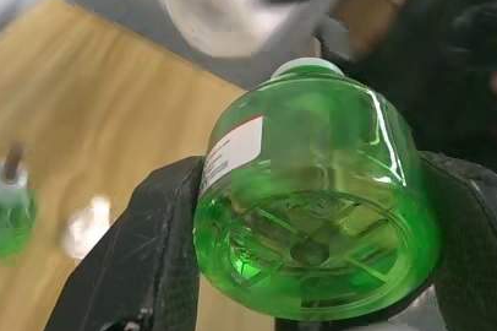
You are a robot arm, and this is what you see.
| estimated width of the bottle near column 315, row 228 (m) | 0.040 |
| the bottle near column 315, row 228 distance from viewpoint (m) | 0.081 |
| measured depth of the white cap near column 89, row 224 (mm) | 323 |
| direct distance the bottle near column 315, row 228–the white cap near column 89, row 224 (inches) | 11.0 |
